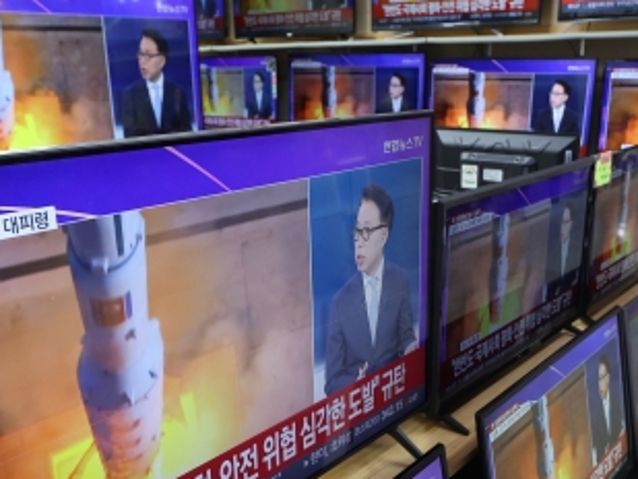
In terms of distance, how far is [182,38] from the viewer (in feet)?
12.7

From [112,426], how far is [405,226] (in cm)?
59

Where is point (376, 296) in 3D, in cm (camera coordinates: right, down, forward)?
(10, 10, 119)

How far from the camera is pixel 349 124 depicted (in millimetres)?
1073

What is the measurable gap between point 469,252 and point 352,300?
34 centimetres

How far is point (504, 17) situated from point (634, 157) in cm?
276

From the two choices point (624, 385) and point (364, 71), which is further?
point (364, 71)

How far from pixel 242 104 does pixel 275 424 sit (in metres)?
5.45

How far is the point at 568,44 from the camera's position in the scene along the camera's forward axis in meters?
4.45

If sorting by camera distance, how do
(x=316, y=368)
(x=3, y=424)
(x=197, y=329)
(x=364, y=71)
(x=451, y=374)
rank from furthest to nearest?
(x=364, y=71)
(x=451, y=374)
(x=316, y=368)
(x=197, y=329)
(x=3, y=424)

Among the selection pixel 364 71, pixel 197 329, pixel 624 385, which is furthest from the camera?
pixel 364 71

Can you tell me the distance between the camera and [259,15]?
239 inches

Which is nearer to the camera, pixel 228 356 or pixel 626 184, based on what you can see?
pixel 228 356

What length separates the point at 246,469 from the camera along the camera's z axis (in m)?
1.01

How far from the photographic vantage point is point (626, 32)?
3.94 metres

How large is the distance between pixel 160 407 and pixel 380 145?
21.0 inches

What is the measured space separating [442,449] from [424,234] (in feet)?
1.27

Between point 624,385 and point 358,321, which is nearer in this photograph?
point 358,321

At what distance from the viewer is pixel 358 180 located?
110 centimetres

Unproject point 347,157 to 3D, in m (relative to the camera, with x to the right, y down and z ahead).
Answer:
(0.05, -0.13, 1.08)

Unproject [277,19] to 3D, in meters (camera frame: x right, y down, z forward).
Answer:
(-0.32, -1.84, 5.92)

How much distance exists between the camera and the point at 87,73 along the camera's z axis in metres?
3.53

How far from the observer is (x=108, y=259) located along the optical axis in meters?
0.81
